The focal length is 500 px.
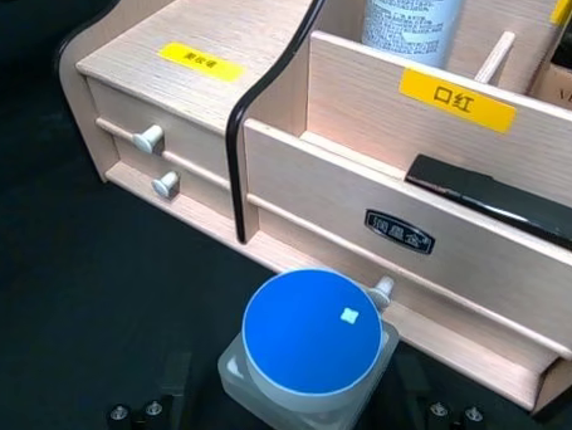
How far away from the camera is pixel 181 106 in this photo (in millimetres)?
235

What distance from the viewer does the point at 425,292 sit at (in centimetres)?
23.0

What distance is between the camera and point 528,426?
0.220 meters

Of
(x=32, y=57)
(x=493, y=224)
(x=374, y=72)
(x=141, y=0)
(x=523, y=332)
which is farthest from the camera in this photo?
(x=32, y=57)

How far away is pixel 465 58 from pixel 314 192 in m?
0.118

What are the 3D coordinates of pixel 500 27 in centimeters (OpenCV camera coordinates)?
(10.5, -9.2, 24.3)

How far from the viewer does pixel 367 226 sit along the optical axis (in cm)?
21.3

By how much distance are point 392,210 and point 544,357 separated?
9.5 cm

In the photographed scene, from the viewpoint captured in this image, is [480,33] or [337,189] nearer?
[337,189]

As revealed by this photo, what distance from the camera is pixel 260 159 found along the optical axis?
22.5 cm

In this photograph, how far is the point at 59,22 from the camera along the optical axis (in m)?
0.446

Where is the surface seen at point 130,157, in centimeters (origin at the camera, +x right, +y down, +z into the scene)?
(-9.7, -3.6, 30.4)

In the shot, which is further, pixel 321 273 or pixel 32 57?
pixel 32 57

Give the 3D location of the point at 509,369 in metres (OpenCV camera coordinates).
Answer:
(0.103, 0.071, 0.231)

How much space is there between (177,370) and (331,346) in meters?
0.061

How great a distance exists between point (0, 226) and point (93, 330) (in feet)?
0.326

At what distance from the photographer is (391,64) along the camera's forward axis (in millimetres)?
220

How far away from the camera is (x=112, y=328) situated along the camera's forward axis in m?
0.249

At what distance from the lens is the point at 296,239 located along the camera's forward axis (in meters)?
0.263

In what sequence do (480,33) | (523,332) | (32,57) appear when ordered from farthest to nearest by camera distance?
(32,57), (480,33), (523,332)

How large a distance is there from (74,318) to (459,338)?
193mm

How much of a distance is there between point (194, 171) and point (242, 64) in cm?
6.1

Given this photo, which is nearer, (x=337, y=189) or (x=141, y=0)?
(x=337, y=189)
